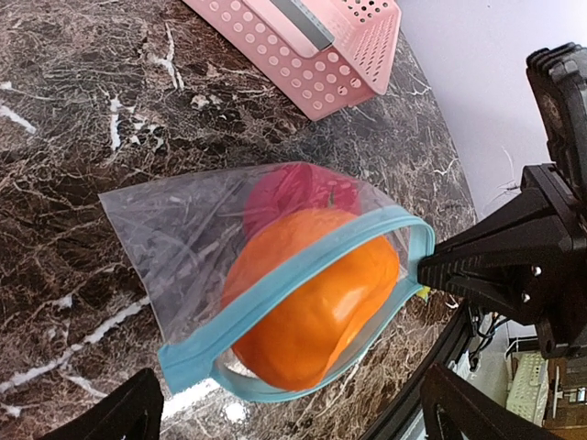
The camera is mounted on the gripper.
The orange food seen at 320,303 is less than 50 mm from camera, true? No
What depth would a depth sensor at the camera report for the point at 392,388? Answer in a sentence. Relative to the camera, the point at 392,388 sits at a depth of 292 mm.
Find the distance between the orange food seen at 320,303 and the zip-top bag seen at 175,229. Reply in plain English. Straight-line distance, the orange food seen at 320,303 to the zip-top bag seen at 175,229: 115 mm.
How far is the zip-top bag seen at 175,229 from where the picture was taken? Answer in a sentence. In camera coordinates, the zip-top bag seen at 175,229 has a depth of 189 mm.
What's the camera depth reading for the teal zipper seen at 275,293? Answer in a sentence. The teal zipper seen at 275,293 lies at roughly 99 mm from the camera.
